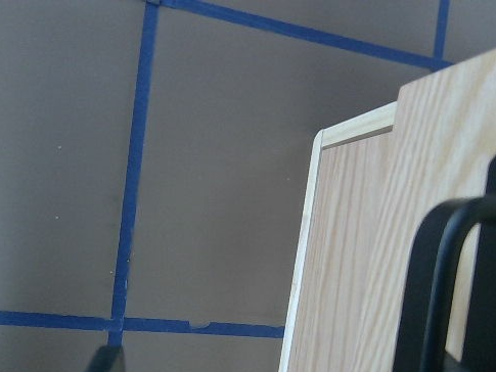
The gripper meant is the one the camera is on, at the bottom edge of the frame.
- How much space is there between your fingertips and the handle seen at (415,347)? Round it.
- approximately 0.05 m
